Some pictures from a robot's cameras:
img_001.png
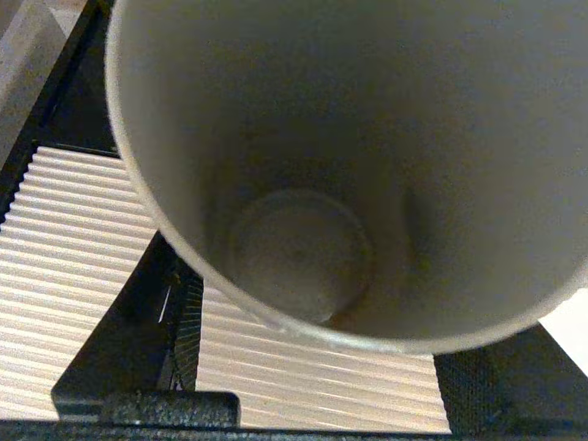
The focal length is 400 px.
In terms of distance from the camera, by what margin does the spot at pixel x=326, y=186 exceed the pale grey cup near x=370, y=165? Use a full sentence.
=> The range offset of the spot at pixel x=326, y=186 beyond the pale grey cup near x=370, y=165 is 2.1 cm.
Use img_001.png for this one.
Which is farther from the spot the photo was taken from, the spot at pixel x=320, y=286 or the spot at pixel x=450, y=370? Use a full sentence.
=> In terms of distance to the camera, between the spot at pixel x=320, y=286 and the spot at pixel x=450, y=370 the larger belongs to the spot at pixel x=320, y=286.
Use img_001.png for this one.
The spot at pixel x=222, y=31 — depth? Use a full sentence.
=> The camera sees the spot at pixel x=222, y=31 at a depth of 6.9 cm.
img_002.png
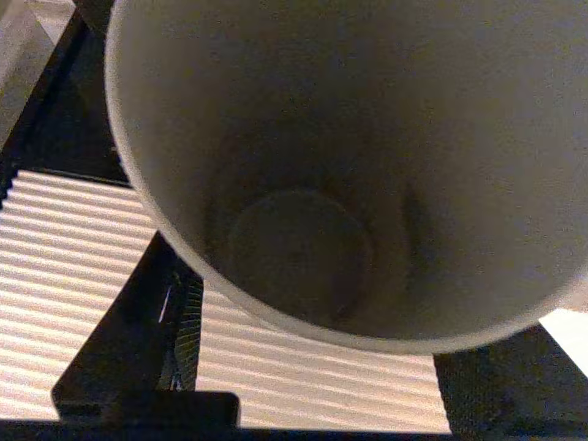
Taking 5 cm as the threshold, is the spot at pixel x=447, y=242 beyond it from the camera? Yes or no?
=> Yes
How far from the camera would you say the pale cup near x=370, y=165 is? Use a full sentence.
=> The pale cup near x=370, y=165 sits 10.7 cm from the camera.
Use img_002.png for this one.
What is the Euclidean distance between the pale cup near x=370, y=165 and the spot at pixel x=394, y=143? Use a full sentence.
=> The segment joining the pale cup near x=370, y=165 and the spot at pixel x=394, y=143 has a length of 1.3 cm.
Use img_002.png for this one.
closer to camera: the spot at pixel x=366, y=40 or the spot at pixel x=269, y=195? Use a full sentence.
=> Between the spot at pixel x=366, y=40 and the spot at pixel x=269, y=195, the one more in the foreground is the spot at pixel x=366, y=40.
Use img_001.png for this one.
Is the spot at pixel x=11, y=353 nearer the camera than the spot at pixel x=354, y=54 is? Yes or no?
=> No
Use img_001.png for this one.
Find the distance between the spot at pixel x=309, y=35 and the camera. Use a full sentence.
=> The image puts the spot at pixel x=309, y=35 at a depth of 7.8 cm.
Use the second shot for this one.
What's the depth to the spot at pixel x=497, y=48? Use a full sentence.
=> The z-distance from the camera to the spot at pixel x=497, y=48 is 6.4 cm.
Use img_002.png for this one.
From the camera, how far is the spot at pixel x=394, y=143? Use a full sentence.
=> The range from the camera to the spot at pixel x=394, y=143 is 9.5 cm.
